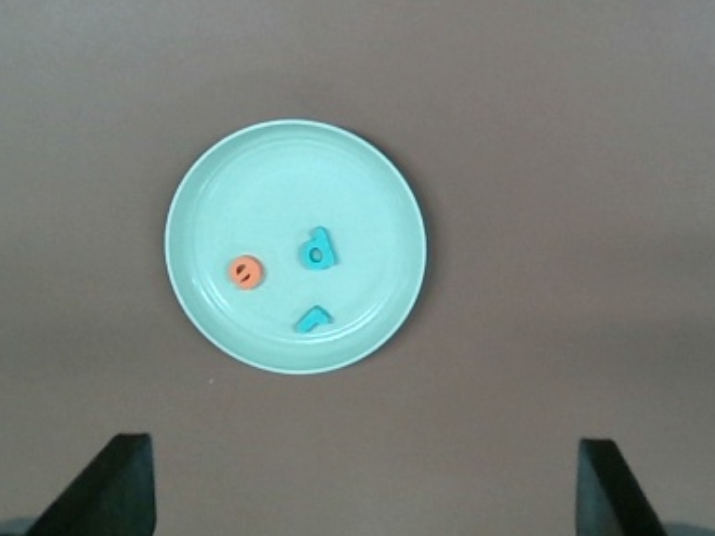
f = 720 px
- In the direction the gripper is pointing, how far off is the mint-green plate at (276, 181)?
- About 15.8 inches, forward only.
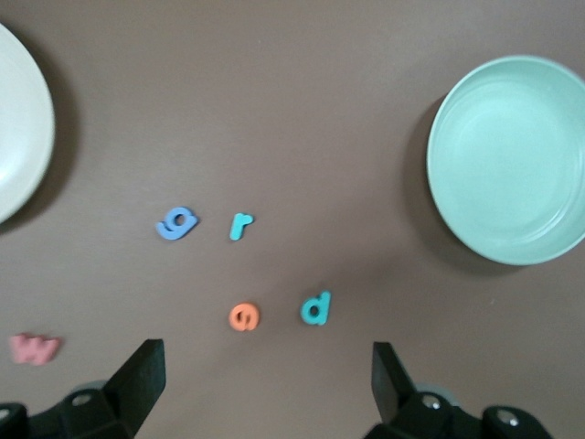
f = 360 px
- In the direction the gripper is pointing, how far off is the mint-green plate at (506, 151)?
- About 8.1 inches, forward only.
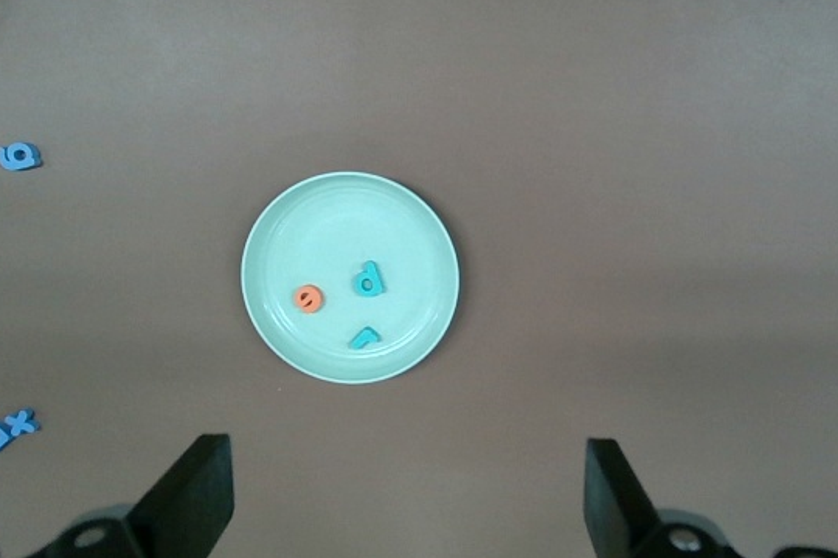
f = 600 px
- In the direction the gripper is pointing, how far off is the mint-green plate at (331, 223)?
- About 15.8 inches, forward only.
